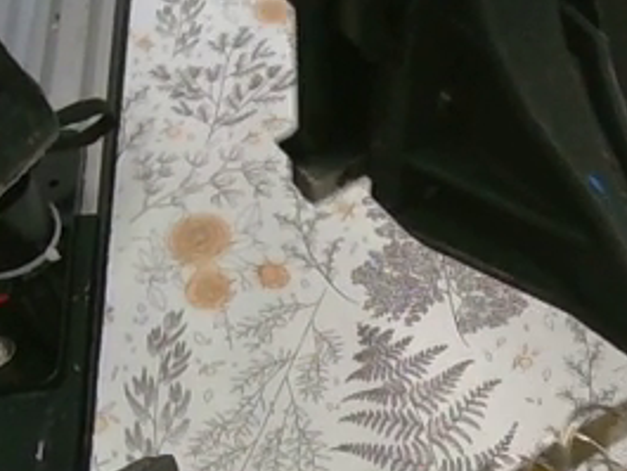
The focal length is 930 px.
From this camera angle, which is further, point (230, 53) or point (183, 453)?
point (230, 53)

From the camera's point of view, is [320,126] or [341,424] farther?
[341,424]

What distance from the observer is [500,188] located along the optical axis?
207 millimetres

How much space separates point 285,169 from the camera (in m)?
0.63

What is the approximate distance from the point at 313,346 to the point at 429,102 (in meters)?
0.35

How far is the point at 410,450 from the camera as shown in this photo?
0.49m

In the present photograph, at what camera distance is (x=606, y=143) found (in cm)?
19.2

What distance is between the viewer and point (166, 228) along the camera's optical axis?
0.60 meters

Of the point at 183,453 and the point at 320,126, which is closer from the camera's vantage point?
the point at 320,126

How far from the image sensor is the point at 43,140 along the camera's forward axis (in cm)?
52.0

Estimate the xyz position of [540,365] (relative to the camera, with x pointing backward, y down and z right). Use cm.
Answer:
(-51.5, 7.3, 12.9)

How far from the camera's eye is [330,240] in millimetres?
586

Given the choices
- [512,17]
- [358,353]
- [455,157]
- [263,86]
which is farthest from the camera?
[263,86]

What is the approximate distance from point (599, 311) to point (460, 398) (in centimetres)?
31.0

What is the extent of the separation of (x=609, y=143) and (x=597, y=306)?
3.7 centimetres

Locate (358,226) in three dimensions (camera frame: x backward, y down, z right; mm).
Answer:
(-593, -5, 29)

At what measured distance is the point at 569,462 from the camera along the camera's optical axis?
21.0cm

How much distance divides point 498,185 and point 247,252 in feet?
1.27

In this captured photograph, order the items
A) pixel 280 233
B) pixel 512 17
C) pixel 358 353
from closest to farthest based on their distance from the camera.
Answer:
1. pixel 512 17
2. pixel 358 353
3. pixel 280 233

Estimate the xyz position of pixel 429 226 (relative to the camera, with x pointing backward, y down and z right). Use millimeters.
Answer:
(-228, -2, 29)

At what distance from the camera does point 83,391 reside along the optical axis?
0.54 metres

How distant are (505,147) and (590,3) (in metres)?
0.03

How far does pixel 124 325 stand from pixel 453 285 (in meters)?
0.20
